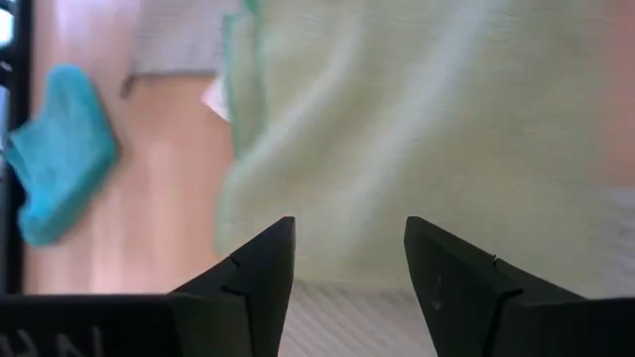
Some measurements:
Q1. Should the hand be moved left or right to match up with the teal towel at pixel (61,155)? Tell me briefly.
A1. Looks like left.

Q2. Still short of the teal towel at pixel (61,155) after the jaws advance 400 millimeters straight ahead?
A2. nope

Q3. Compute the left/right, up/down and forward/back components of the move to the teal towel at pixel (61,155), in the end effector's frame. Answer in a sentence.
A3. Move 290 millimeters left, 34 millimeters down and 233 millimeters forward.

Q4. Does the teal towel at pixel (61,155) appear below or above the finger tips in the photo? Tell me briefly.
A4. In the photo, the teal towel at pixel (61,155) is above the finger tips.

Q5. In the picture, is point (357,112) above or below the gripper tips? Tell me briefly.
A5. Point (357,112) appears above the gripper tips in the picture.

